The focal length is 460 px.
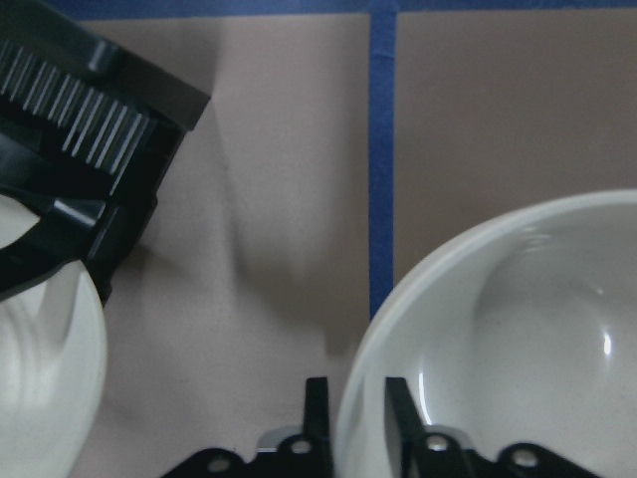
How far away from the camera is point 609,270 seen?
16.5 cm

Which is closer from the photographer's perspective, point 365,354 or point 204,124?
point 365,354

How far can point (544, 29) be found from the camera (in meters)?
0.173

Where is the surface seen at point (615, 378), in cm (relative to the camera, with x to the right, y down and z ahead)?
(11.3, 5.3, 17.6)

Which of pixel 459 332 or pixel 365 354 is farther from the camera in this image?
pixel 459 332

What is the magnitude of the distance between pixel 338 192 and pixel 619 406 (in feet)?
0.446

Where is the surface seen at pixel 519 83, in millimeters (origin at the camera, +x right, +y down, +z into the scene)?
(76, -60, 176)

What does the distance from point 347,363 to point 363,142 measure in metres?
0.092

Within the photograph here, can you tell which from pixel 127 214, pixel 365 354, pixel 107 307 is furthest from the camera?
pixel 107 307

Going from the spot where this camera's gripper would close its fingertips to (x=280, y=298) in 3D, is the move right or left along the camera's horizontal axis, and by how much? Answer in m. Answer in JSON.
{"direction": "left", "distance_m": 0.029}

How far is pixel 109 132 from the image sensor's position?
0.542 ft

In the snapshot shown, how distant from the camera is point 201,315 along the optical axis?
19.2 centimetres

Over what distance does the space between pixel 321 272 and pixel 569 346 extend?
99 mm

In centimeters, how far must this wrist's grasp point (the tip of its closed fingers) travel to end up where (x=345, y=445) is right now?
1.8

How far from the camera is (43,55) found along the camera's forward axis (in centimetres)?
10.6

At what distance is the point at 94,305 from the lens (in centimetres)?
14.9

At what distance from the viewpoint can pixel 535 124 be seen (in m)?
0.178

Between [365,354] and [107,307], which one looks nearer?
[365,354]

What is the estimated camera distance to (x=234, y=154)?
181 millimetres

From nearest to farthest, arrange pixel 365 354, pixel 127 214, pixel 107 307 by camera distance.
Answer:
pixel 365 354, pixel 127 214, pixel 107 307

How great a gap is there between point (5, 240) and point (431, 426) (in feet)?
0.527

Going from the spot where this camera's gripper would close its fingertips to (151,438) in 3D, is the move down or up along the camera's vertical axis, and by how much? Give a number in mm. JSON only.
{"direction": "down", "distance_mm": 29}

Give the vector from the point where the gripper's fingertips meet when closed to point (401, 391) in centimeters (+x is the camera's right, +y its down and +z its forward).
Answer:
(1.3, -1.0, -1.5)

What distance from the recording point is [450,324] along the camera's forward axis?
0.171 metres

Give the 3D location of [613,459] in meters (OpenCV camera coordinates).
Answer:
(0.113, 0.084, 0.177)

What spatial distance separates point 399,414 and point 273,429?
83 millimetres

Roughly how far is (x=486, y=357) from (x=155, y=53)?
17.1 cm
